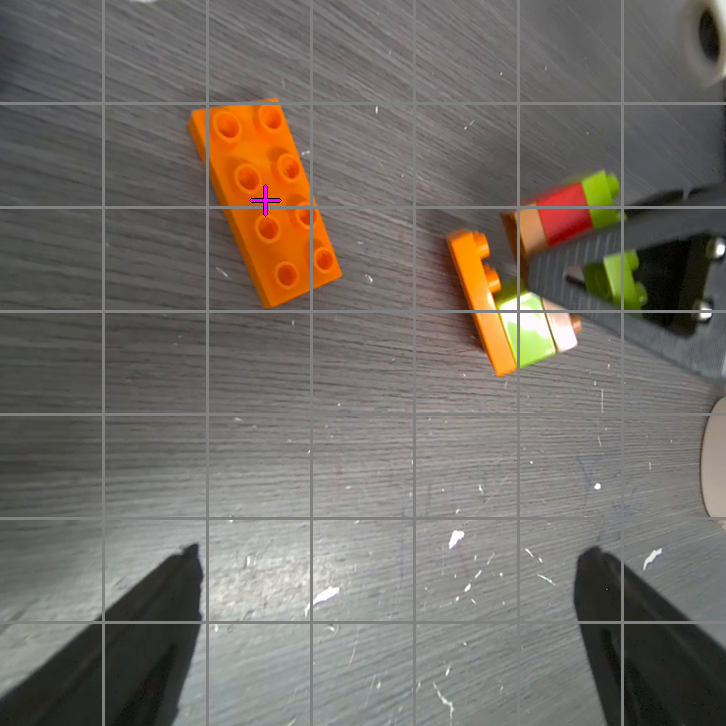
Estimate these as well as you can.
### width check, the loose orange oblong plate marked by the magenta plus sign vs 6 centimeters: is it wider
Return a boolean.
false

